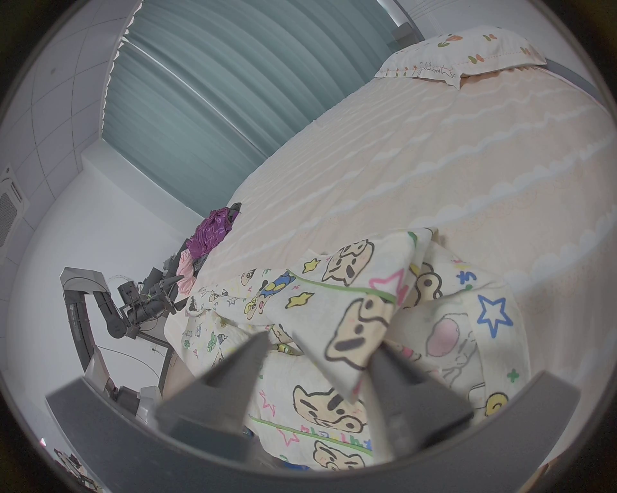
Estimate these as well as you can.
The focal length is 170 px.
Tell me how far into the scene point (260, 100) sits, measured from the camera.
roughly 1.128 m
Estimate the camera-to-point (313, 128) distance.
roughly 0.780 m
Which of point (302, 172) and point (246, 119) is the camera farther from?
point (246, 119)
